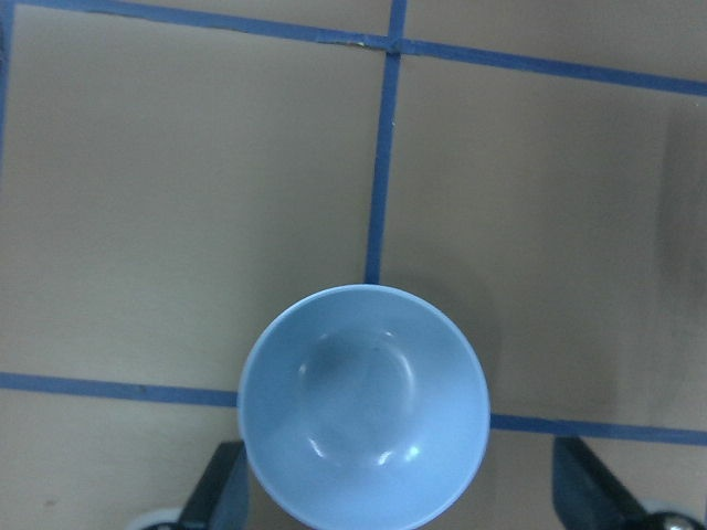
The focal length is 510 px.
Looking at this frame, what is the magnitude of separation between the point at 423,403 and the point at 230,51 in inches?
9.98

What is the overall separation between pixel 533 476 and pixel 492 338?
0.10 m

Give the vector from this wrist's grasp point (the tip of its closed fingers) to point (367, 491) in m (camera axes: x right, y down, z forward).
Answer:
(-0.006, 0.074, 0.140)

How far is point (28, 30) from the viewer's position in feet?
1.04

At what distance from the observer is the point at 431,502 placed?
281 millimetres

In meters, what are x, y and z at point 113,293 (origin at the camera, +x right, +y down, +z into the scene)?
(-0.152, 0.016, 0.321)

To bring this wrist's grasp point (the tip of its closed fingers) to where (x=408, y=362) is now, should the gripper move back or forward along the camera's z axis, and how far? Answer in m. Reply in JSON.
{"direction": "forward", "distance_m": 0.160}

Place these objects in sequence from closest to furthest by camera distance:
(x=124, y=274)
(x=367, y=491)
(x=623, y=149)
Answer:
(x=367, y=491), (x=124, y=274), (x=623, y=149)

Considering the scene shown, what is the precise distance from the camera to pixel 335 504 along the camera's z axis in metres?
0.29

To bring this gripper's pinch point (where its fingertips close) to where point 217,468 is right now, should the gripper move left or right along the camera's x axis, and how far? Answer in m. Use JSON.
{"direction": "left", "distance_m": 0.047}

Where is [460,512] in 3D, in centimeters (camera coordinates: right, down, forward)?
(6.8, 16.1, 33.5)

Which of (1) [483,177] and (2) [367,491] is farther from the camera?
(1) [483,177]

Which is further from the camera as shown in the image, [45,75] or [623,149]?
[623,149]

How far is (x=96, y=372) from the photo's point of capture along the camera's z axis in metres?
0.32

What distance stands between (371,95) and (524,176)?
0.11m

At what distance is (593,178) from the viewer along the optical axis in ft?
1.12

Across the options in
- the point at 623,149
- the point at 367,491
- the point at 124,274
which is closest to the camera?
the point at 367,491

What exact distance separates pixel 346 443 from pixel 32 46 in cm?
31.6

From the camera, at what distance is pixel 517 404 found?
33.7cm

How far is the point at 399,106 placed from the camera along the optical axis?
0.33 metres

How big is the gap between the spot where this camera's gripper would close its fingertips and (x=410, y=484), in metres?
0.16

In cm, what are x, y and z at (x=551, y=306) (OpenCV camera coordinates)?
(12.9, 2.6, 34.0)

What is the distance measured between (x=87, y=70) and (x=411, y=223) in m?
0.23

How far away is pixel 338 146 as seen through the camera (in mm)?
331

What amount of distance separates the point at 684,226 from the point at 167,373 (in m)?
0.35

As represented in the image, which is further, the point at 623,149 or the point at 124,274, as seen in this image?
the point at 623,149

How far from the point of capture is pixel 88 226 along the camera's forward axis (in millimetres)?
320
